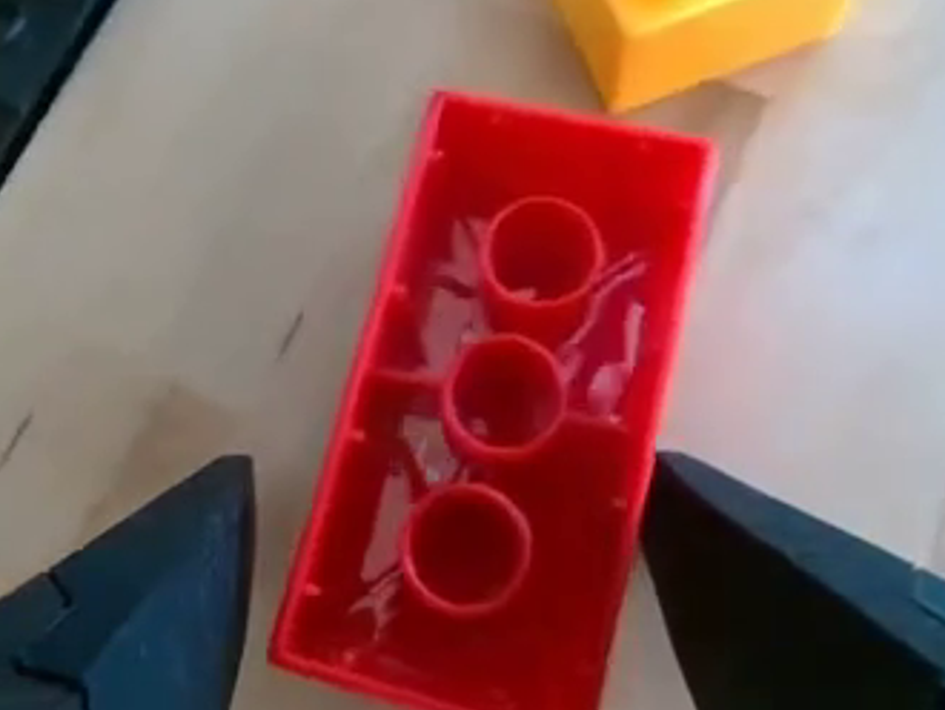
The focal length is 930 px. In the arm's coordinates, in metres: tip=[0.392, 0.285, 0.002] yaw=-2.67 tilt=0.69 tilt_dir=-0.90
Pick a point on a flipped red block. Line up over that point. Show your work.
Flipped red block: at (499, 422)
Going straight down, the gripper lands at: (468, 493)
Gap right in the picture ≈ 0.004 m
Gap up in the picture ≈ 0.007 m
Picture right, in the arm's axes = (cos(yaw), sin(yaw)) = (cos(-2.67), sin(-2.67)) = (-0.891, -0.454)
Picture up, in the arm's axes = (-sin(yaw), cos(yaw)) = (0.454, -0.891)
Move = gap right × picture right + gap up × picture up = 0.004 × (-0.891, -0.454) + 0.007 × (0.454, -0.891) = (0.000, -0.008) m
Goal = tip + move = (0.392, 0.285) + (0.000, -0.008) = (0.392, 0.277) m
Distance to move = √(0.000² + (-0.008)²) = 0.008 m
Lined up before the move (within 0.02 m)? 0.008 < 0.02, so yes
